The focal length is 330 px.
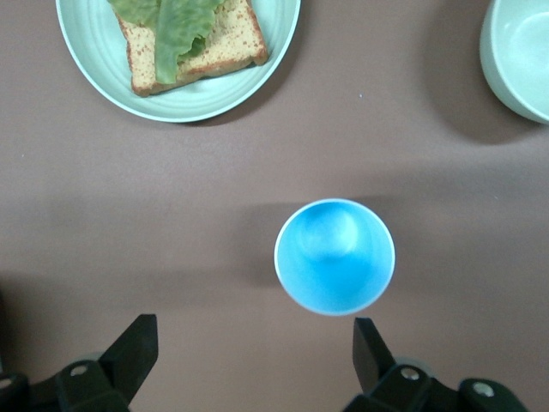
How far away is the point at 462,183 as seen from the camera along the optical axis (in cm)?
28.1

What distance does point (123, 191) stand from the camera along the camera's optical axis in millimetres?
310

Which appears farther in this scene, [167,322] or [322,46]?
[167,322]

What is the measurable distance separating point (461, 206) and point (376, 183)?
7.6 cm

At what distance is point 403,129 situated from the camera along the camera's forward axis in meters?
0.280

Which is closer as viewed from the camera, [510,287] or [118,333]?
[510,287]

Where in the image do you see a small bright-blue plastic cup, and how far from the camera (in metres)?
(334, 256), 0.296 metres

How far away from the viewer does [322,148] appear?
0.947 ft

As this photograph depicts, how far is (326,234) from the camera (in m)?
0.294

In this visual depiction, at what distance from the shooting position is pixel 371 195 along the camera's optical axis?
0.290 metres

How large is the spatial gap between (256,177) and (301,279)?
10.0 cm

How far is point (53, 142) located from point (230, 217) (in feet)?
0.597

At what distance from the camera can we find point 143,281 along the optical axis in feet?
1.045

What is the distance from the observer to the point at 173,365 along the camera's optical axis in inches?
12.85

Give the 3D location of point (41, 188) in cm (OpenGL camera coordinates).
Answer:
(-22.6, 2.0, -31.6)

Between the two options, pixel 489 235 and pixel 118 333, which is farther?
pixel 118 333

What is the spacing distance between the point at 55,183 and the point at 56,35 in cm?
13.3

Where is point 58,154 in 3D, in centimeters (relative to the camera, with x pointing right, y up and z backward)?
(-20.6, 5.2, -31.1)
